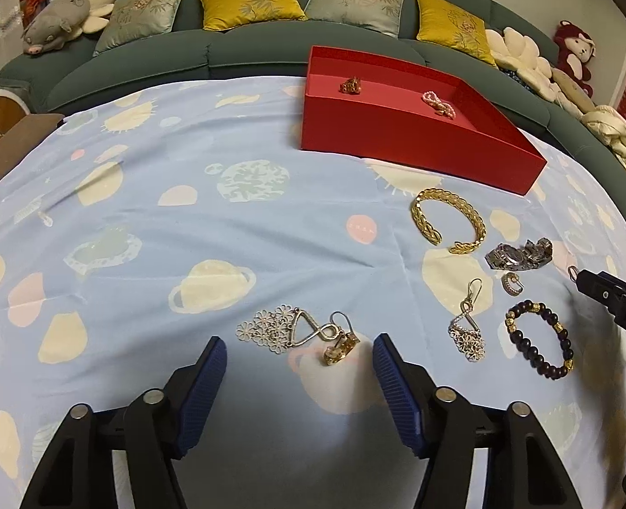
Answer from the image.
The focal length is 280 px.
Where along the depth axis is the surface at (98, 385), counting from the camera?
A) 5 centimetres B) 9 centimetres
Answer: B
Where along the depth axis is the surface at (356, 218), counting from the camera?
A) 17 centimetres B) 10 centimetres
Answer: A
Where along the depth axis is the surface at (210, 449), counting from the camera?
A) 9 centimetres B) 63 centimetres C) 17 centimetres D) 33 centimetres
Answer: A
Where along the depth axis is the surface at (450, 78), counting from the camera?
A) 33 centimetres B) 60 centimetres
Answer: A
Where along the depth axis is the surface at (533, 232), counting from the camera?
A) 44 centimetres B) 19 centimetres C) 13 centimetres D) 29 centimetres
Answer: B
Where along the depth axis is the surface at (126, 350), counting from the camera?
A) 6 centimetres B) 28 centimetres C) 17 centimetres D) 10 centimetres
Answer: D
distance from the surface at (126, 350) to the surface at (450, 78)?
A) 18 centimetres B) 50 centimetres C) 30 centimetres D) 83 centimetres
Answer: B
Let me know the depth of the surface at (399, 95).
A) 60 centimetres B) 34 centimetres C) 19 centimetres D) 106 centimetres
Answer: B
